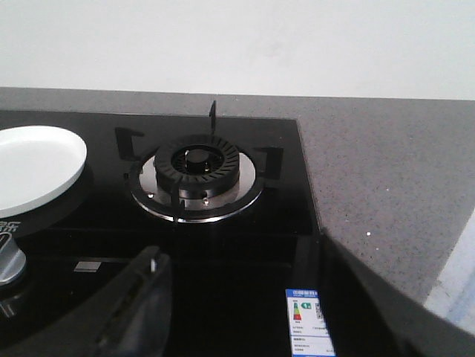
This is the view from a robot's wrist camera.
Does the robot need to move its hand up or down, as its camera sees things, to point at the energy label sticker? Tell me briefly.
Down, as the camera sees it.

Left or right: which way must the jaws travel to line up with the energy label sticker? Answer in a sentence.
The answer is right.

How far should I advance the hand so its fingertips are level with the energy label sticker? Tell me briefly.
16.0 cm or so.

